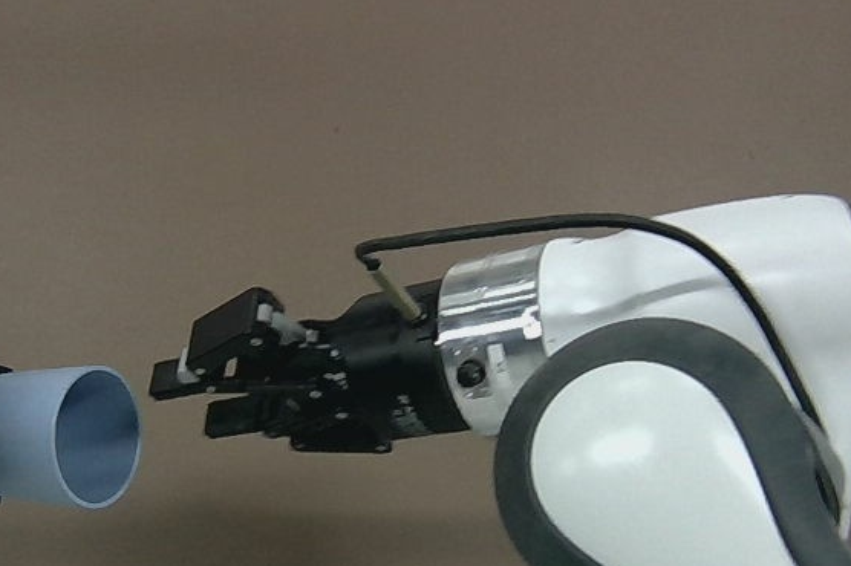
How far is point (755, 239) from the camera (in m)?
0.402
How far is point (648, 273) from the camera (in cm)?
41.9
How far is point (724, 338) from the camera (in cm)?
33.6
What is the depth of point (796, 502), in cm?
30.7
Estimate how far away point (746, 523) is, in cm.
30.6
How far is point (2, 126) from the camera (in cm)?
87.3
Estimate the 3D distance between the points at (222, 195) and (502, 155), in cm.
23.7
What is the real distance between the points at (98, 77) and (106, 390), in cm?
39.3
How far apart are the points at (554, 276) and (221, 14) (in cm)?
54.9
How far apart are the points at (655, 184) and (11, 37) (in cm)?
55.5
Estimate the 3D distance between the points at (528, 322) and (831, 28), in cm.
62.2
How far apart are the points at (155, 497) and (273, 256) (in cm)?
22.0
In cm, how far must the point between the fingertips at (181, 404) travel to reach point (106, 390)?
4.5
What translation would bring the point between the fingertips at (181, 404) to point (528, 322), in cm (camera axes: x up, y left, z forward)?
3.7, -16.8, -14.9
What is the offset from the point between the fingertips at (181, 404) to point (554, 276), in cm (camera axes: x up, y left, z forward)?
5.6, -17.9, -14.8
